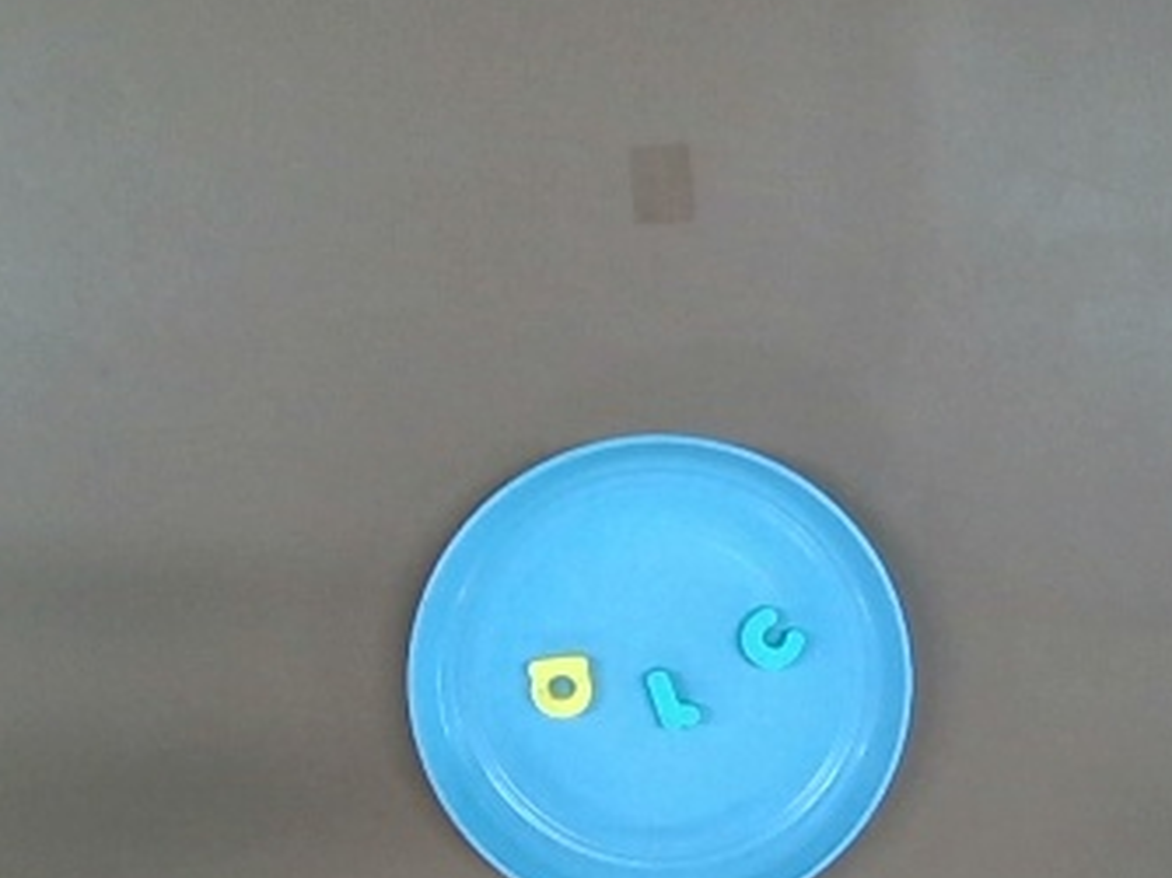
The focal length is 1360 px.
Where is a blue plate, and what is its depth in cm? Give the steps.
Position in the image: (662, 680)
Opposite edges: (411, 682), (911, 682)
Apparent size = 911 - 411 = 500 px
Actual size: about 19.8 cm
Depth = focal length * actual size / apparent size = 1360 * 19.8 / 500 = 53.9 cm
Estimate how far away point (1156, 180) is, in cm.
52.3
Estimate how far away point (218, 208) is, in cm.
53.5
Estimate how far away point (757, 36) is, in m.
0.519
